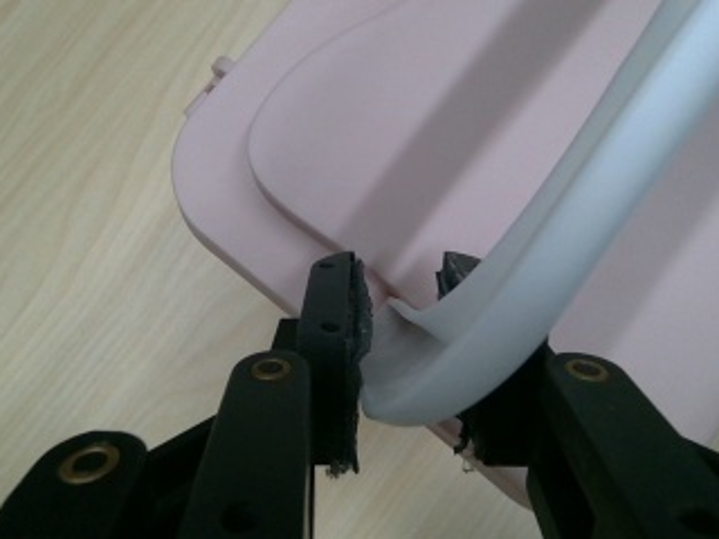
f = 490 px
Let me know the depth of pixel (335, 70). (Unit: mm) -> 122
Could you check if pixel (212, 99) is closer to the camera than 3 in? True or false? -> False.
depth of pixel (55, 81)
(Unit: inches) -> 11.3
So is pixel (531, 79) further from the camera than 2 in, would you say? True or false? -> True.
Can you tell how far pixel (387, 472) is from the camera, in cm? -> 25.6
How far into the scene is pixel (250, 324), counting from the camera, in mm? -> 267
